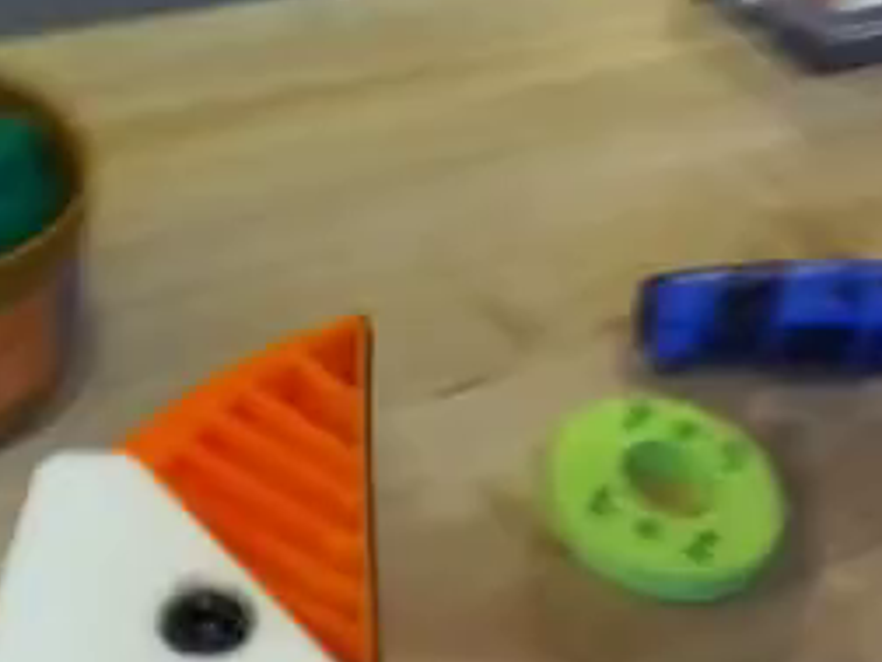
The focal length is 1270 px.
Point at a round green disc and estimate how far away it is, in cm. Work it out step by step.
Pixel: (663, 478)
Edges: (556, 444), (772, 552)
Span in the image = sqrt((772 - 556)^2 + (552 - 444)^2) = 241 px
True span: about 8.6 cm
Distance = focal length * true span / span in the image = 1270 * 8.6 / 241 = 45.3 cm
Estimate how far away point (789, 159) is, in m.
0.693
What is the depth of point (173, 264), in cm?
56.0
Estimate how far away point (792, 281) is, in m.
0.547
